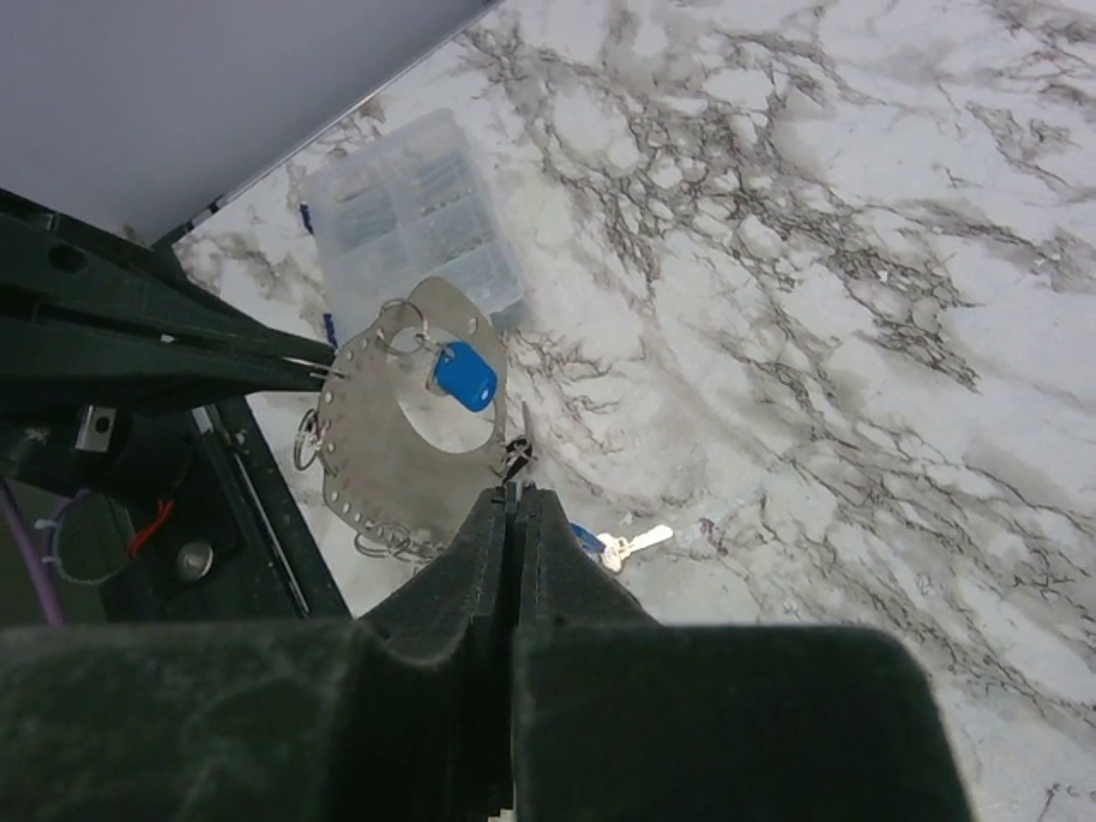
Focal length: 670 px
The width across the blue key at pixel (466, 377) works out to 2.8 centimeters.
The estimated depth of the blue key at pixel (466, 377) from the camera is 27.4 centimeters.
